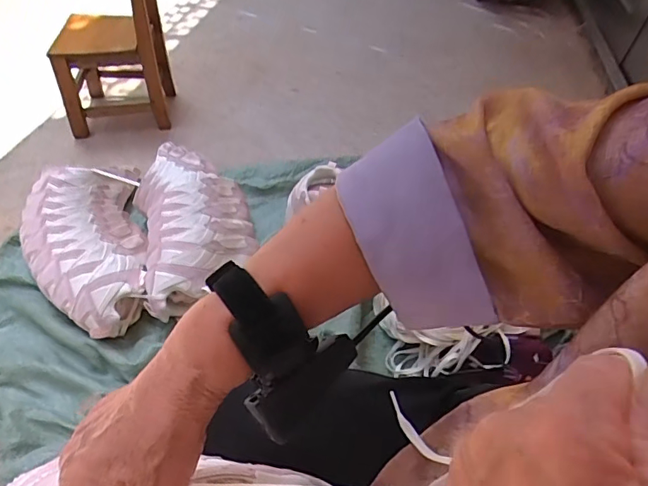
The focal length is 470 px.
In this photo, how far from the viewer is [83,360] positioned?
85.6 cm

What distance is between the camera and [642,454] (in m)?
0.140

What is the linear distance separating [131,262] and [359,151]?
851mm

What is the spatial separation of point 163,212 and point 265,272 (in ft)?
2.578

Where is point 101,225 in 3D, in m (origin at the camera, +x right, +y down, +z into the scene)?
(-0.471, -0.038, 0.989)

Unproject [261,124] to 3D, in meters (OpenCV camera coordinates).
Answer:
(-0.194, -0.366, 1.457)

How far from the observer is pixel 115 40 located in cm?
134.2

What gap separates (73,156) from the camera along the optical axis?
1465mm

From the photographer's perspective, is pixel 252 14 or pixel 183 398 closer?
pixel 183 398

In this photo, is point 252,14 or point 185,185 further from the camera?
point 252,14

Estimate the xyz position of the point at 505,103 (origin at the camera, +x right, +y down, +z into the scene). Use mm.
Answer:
(99, -76, 261)

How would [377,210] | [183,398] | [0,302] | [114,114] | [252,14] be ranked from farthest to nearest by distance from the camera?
[252,14]
[114,114]
[0,302]
[377,210]
[183,398]

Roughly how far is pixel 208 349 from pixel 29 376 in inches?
30.41

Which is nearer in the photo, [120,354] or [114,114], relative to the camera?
[120,354]

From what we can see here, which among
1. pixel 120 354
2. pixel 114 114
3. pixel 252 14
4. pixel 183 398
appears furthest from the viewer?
pixel 252 14

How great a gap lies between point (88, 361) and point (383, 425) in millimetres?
678

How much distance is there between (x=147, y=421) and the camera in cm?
23.3

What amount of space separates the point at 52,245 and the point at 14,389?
0.881 feet

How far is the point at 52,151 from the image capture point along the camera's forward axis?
142.8 cm

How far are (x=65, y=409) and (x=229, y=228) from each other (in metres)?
0.448

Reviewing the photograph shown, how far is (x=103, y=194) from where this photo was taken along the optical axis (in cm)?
107.4

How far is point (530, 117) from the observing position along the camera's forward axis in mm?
244

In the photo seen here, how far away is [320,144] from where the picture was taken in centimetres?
149.3
